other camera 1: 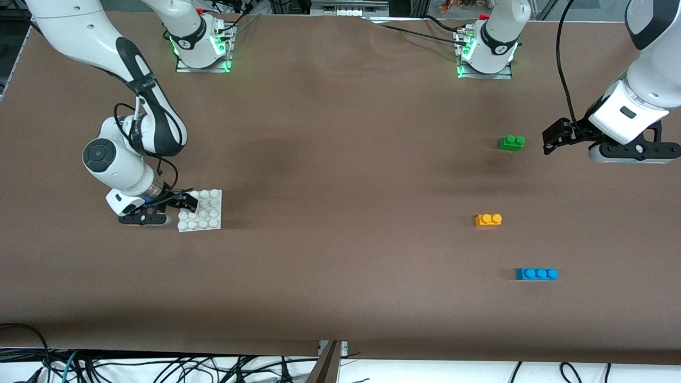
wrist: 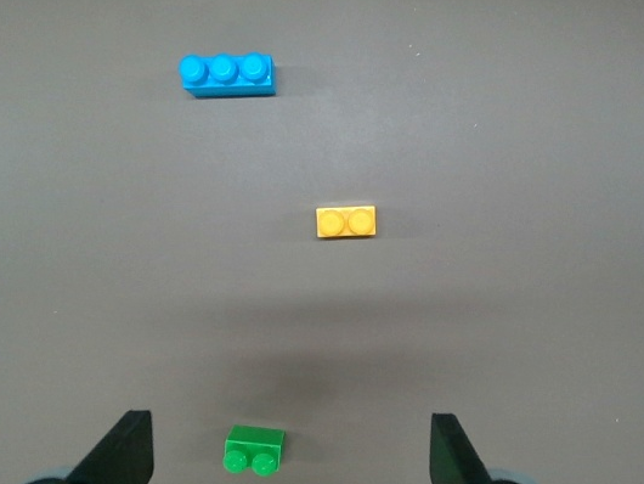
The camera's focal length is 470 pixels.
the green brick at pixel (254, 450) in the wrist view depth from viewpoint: 52.3 cm.
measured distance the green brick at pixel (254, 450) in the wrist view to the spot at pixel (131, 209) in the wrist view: 30.7 cm.
